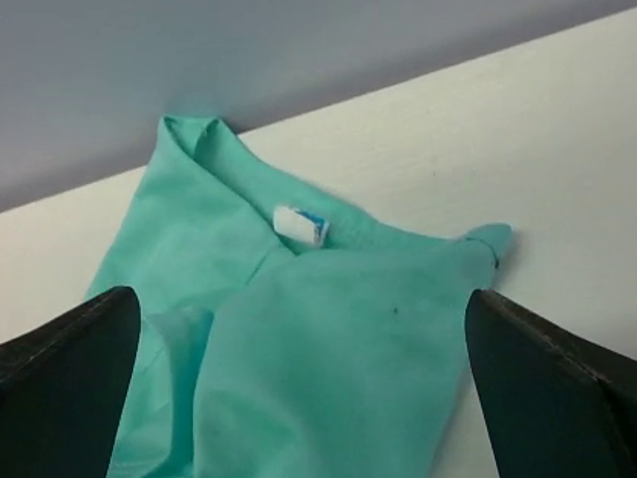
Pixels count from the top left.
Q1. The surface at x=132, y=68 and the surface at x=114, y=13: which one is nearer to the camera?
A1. surface at x=114, y=13

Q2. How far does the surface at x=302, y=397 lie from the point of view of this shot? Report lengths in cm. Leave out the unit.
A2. 22

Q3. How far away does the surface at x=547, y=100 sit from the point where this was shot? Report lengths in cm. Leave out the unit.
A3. 24

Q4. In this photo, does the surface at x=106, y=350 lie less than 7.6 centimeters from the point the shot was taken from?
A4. No.

